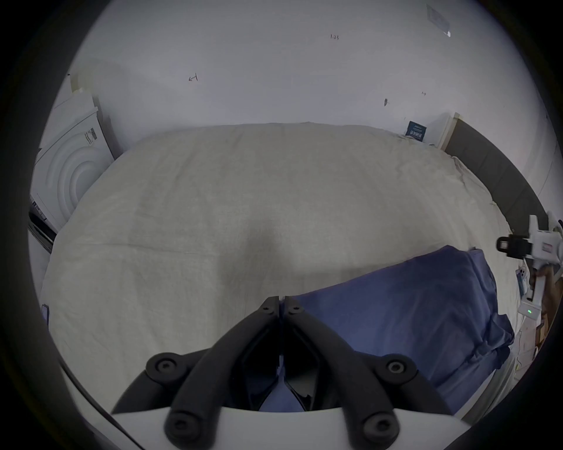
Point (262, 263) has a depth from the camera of 24 centimeters.
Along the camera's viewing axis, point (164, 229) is 26 centimeters out.
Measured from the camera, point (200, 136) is 57 centimeters away.
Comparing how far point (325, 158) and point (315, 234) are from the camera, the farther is point (325, 158).
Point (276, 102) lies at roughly 66 centimeters from the camera.
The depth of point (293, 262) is 24 centimeters.
